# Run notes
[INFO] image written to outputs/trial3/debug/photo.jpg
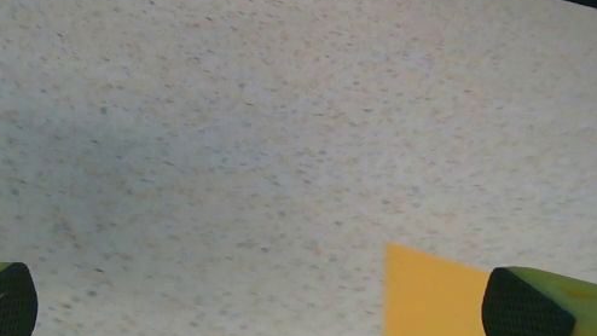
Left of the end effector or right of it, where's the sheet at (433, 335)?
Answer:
right
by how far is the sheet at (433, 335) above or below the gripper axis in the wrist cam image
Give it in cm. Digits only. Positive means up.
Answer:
-15.7
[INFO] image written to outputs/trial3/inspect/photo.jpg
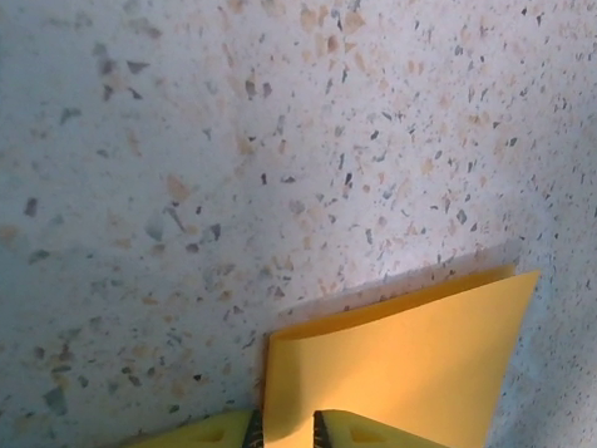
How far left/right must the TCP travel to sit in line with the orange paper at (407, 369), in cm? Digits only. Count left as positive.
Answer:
-3.0
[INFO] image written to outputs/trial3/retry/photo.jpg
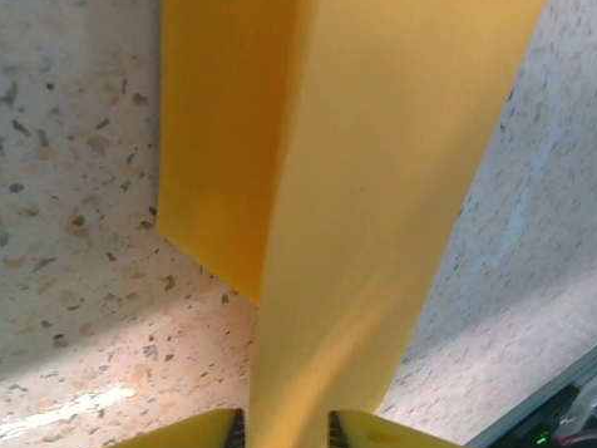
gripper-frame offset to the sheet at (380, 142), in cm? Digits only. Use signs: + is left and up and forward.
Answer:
[-2.0, 4.7, 3.7]
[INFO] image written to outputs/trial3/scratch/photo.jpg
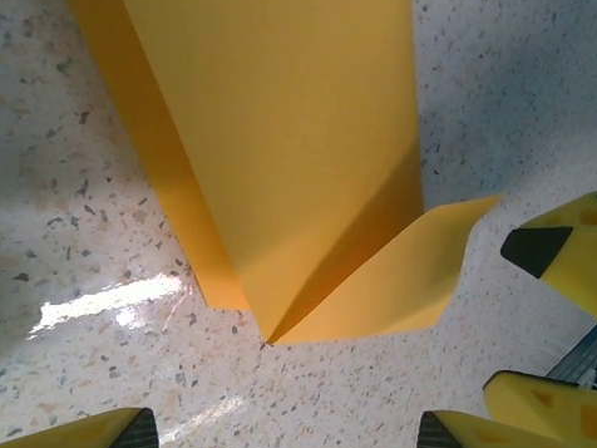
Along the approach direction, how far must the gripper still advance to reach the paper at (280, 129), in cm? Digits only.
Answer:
4.9
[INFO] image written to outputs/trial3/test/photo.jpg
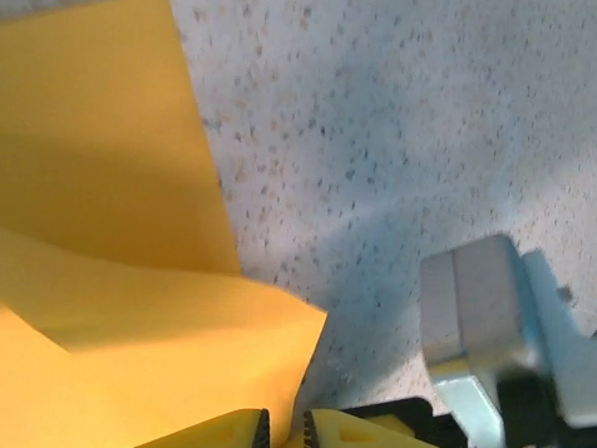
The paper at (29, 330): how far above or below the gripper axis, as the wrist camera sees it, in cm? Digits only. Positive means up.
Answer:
0.7
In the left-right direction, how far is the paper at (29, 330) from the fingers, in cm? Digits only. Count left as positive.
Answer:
5.8
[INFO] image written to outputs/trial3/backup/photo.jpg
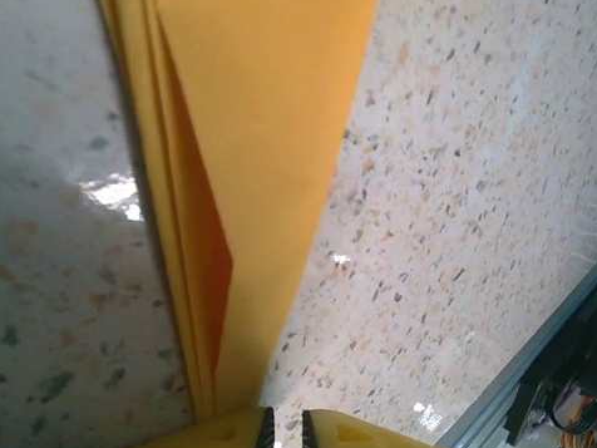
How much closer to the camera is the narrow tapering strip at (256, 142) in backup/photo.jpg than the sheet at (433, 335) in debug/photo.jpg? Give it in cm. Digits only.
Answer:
19.9
